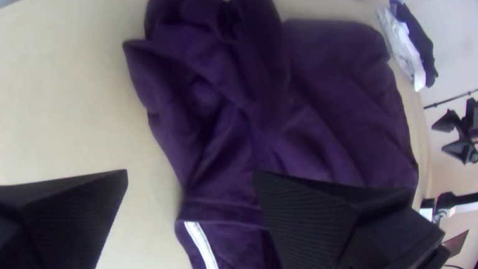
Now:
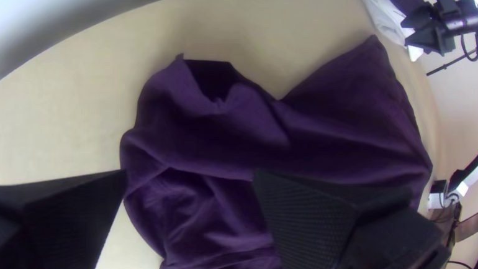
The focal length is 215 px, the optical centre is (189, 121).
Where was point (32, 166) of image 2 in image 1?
[75, 106]
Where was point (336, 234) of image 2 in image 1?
on the gripper
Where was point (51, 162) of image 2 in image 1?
[111, 104]
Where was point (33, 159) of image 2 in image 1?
[78, 97]
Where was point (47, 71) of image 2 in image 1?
out of view
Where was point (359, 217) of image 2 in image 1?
on the gripper
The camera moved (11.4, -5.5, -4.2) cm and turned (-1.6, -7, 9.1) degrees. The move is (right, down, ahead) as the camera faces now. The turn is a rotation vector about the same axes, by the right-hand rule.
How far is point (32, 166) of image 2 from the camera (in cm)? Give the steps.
In image 1: (75, 106)
Lens distortion: too large to triangulate
Depth by eye ≈ 19.7 cm
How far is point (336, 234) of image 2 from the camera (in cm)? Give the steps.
In image 1: it moves with the camera, so can't triangulate
Depth by eye ≈ 4.6 cm
